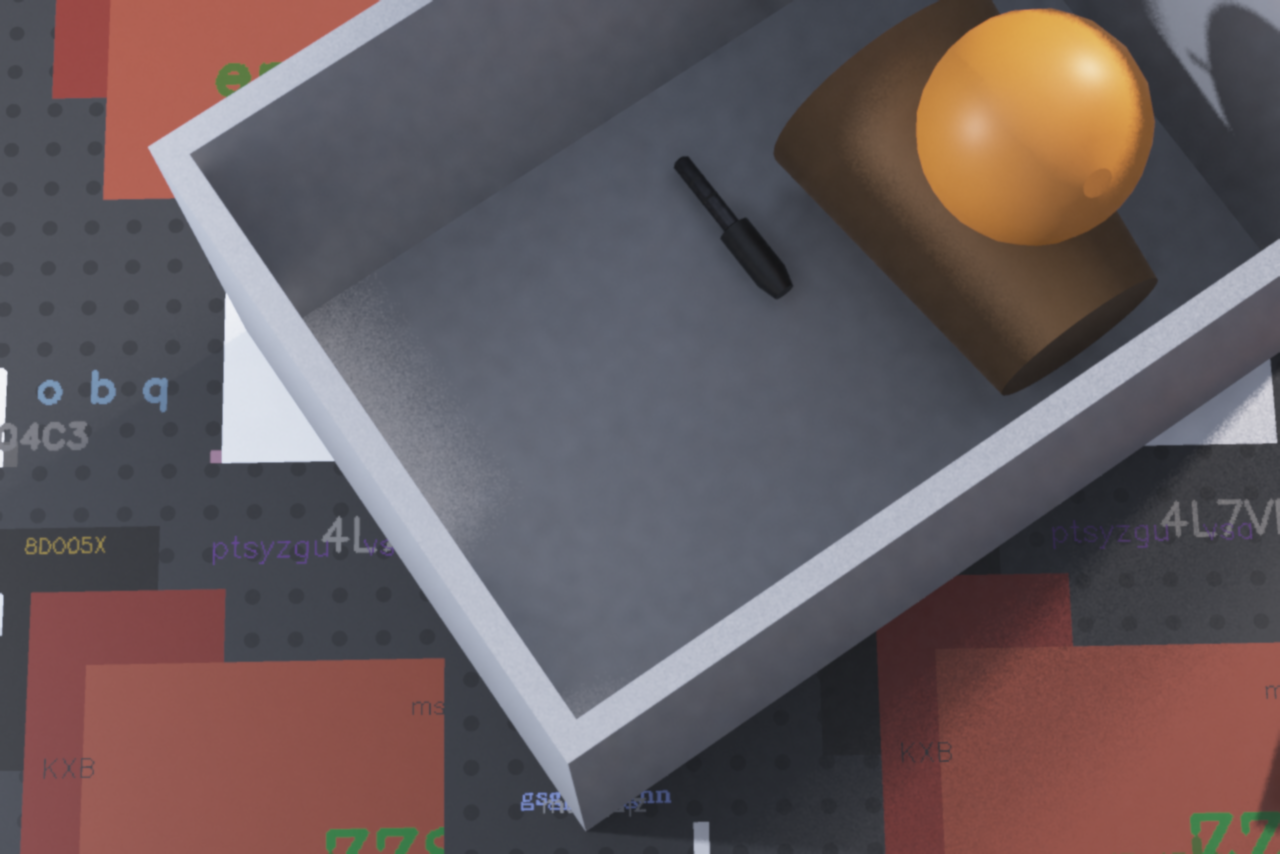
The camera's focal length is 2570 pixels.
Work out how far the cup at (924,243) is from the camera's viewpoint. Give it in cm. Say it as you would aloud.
seventy-nine centimetres
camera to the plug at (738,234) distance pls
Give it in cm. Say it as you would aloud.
eighty-four centimetres
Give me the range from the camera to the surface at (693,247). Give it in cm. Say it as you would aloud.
eighty-five centimetres
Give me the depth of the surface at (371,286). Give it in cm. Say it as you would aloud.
eighty-five centimetres
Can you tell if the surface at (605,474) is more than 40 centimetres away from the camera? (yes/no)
yes
